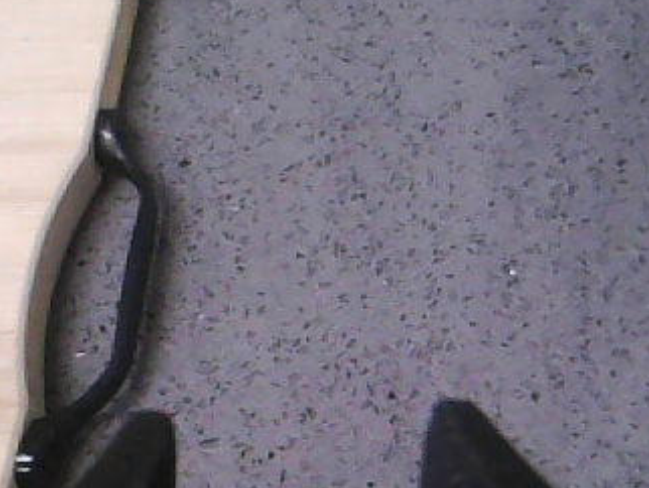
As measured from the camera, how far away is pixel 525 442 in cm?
23.7

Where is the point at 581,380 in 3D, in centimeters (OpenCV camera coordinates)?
(6.3, 3.3, 24.4)

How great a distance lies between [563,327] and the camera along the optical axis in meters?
0.253

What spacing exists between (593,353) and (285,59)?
13.5 centimetres

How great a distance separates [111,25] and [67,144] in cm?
4.9

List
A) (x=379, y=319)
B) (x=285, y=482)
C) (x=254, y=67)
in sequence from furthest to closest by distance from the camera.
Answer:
(x=254, y=67) → (x=379, y=319) → (x=285, y=482)

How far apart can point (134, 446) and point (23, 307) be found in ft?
0.528

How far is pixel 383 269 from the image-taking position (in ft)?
0.877

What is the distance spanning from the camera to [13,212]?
26.9cm

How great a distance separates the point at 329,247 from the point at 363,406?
4.8 centimetres

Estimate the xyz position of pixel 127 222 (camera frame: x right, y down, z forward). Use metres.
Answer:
(-0.057, -0.006, 0.284)

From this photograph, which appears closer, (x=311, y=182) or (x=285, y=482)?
(x=285, y=482)

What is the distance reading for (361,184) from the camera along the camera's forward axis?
28.4cm

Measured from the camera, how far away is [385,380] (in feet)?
0.818

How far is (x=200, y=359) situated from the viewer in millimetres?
258

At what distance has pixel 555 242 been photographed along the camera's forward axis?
26.7 cm

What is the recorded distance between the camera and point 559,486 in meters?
0.231

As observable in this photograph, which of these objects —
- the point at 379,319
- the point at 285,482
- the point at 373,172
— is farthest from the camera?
the point at 373,172

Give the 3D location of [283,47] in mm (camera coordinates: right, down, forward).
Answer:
(-13, -64, 317)

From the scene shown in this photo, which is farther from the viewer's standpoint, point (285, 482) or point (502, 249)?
point (502, 249)

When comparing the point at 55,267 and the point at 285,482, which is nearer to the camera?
the point at 285,482

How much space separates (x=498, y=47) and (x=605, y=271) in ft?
0.282

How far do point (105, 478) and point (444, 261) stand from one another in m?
0.181
